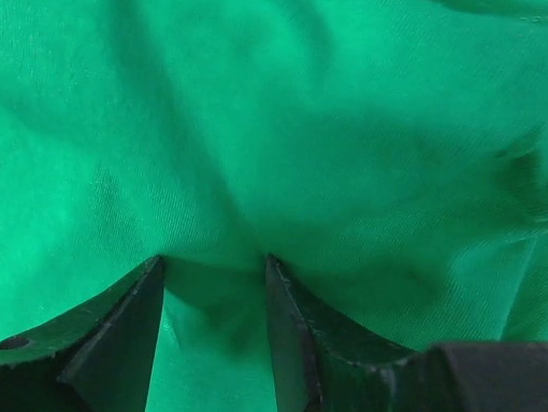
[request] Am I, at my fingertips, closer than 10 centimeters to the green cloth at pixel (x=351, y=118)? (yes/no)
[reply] Yes.
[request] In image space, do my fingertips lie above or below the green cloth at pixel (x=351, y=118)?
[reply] Below.
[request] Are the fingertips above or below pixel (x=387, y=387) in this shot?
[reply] Above.
